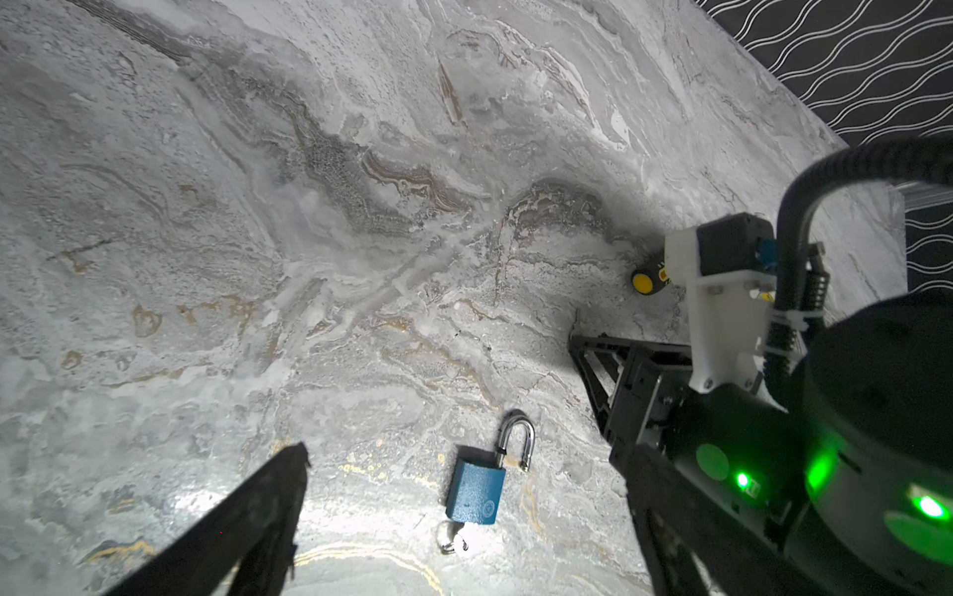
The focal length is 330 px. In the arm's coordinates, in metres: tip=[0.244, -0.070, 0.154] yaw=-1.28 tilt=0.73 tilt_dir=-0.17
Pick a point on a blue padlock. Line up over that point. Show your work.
Blue padlock: at (474, 495)
Going straight down, the gripper lands at: (386, 397)
Error right in the picture ≈ 0.061 m
Error up in the picture ≈ -0.062 m
Picture right, in the arm's axes = (cos(yaw), sin(yaw)) = (cos(-1.28), sin(-1.28)) = (0.287, -0.958)
Picture up, in the arm's axes = (-sin(yaw), cos(yaw)) = (0.958, 0.287)
Move = error right × picture right + error up × picture up = 0.061 × (0.287, -0.958) + (-0.062) × (0.958, 0.287) = (-0.042, -0.076) m
New position = tip + move = (0.244, -0.070) + (-0.042, -0.076) = (0.202, -0.146) m
Distance to move = √((-0.042)² + (-0.076)²) = 0.087 m
Lined up to begin with (within 0.02 m)? 0.087 ≥ 0.02, so no
